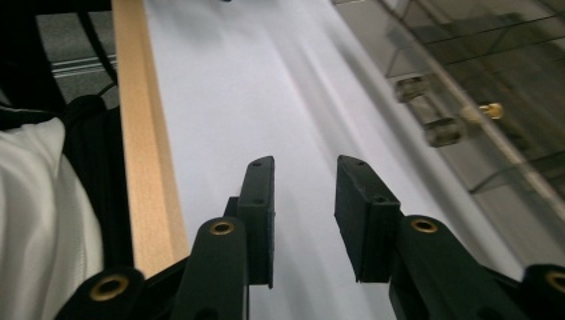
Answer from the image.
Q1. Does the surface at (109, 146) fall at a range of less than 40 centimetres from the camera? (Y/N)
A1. Y

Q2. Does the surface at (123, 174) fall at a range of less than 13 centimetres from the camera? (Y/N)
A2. N

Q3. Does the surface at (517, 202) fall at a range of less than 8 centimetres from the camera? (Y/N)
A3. N

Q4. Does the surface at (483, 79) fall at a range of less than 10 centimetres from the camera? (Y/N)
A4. N

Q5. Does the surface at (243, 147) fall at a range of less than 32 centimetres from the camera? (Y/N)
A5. Y

